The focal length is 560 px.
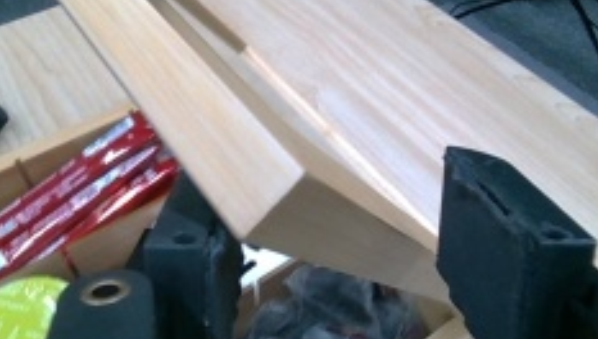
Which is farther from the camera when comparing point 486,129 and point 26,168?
point 486,129

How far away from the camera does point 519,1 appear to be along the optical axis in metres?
1.68

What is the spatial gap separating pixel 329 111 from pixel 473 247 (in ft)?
1.20

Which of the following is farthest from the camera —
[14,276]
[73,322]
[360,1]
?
[360,1]

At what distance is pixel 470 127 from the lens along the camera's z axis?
442 mm

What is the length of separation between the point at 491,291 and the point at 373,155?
34.0 cm

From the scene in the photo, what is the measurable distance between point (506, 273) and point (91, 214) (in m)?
0.27

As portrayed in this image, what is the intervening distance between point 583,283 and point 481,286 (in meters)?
0.01

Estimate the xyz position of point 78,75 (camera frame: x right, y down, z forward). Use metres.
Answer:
(-0.184, -0.078, 0.461)

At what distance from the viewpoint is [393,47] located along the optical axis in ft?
1.64

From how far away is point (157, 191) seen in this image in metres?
0.30

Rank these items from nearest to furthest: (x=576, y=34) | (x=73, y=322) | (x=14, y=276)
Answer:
(x=73, y=322)
(x=14, y=276)
(x=576, y=34)

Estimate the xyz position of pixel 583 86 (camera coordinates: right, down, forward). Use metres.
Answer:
(0.745, -0.219, 1.453)

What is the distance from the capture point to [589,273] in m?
0.07

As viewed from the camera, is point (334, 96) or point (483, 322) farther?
point (334, 96)

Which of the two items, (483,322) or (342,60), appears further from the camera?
(342,60)

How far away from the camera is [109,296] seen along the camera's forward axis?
0.228 feet

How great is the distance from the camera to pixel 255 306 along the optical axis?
0.28 meters

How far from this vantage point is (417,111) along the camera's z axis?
0.45m

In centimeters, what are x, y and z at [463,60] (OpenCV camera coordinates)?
(14.5, -9.7, 49.1)

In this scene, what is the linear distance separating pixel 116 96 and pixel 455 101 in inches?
10.88

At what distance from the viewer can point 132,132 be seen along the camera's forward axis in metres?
0.33

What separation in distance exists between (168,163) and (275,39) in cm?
22.1
